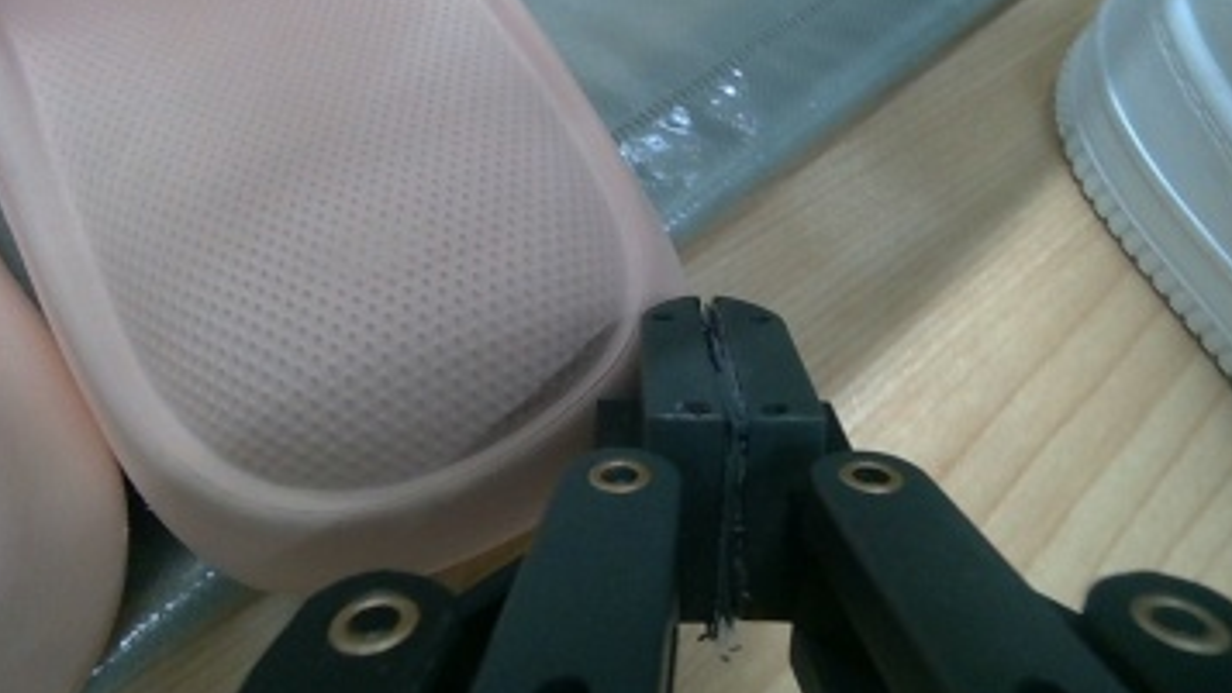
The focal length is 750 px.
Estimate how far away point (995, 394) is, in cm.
14.8
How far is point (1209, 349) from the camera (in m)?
0.16
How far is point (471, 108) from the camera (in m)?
0.12
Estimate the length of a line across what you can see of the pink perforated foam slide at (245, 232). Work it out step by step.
True span ≈ 8.3 cm
Edge pixels: (53, 329), (569, 72)
Apparent span = √((569 − 53)² + (329 − 72)²) = 576 px
